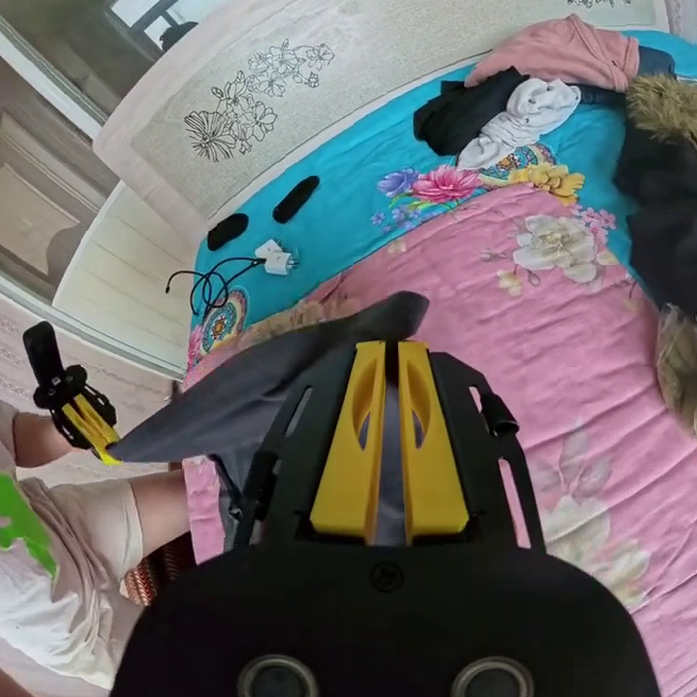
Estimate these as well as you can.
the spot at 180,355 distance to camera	160 centimetres
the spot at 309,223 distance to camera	62 centimetres
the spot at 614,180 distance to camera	29 centimetres
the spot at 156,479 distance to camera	60 centimetres
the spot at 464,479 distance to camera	6 centimetres
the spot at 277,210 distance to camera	68 centimetres
